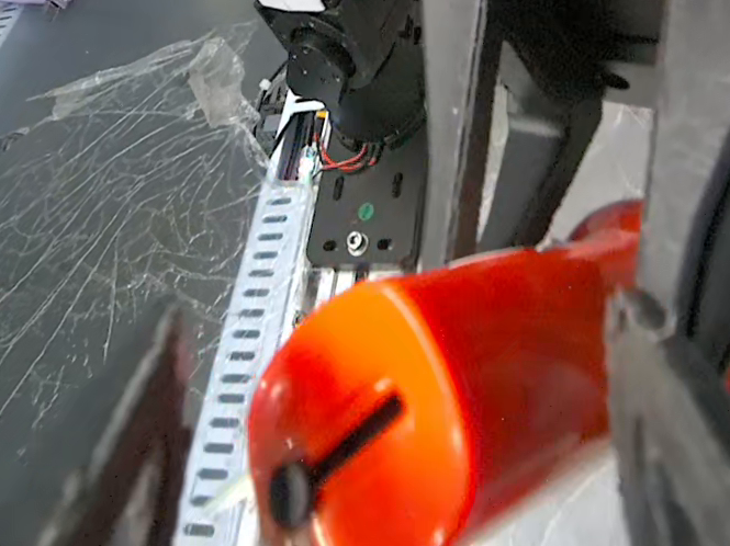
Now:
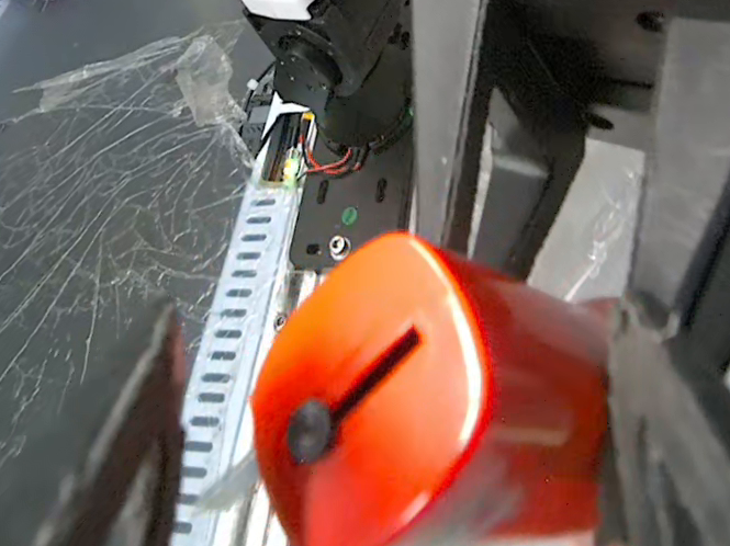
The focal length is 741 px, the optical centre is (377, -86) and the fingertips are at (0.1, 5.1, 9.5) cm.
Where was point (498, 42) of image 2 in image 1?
out of view
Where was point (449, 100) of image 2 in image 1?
[459, 52]
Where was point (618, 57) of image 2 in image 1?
[629, 10]
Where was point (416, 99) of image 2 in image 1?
[435, 52]
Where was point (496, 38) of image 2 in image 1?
out of view
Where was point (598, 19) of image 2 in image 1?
out of view
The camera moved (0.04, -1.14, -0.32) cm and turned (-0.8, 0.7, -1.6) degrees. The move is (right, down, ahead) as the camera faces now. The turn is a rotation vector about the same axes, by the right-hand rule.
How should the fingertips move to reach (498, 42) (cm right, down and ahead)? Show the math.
Match in image 1: out of view, so can't triangulate
Depth by eye ≈ 15.6 cm
Right of the camera ≈ 2.6 cm
Down from the camera ≈ 2.5 cm
From the fingertips = (right, down, depth) - fingertips = (2.6, 2.5, 15.6) - (0.1, 5.1, 9.5) = (2.5, -2.6, 6.1) cm
Between the fingers? no
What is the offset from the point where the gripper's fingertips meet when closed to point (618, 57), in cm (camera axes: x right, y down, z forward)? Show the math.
Match in image 1: (629, 10)
Lens distortion: small
With the camera's turn undone = (629, 10) rotated by (0.8, -0.7, 1.6) degrees = (616, 6)
Shift in y = 6 - 57 = -51 px
Pixels from centre = 6 - (-86) = 92 px
Depth = (focal length * move down - pixels from centre * move ahead) / shift = (741 * (-1.14) - 92 * (-0.32)) / (-51) = (-844.74 - (-29.44)) / (-51) = -815.3 / (-51) = 16.0 cm
Right of the camera ≈ 5.2 cm
Down from the camera ≈ 2.9 cm
From the fingertips = (right, down, depth) - fingertips = (5.2, 2.9, 16.0) - (0.1, 5.1, 9.5) = (5.1, -2.2, 6.5) cm
Between the fingers? no
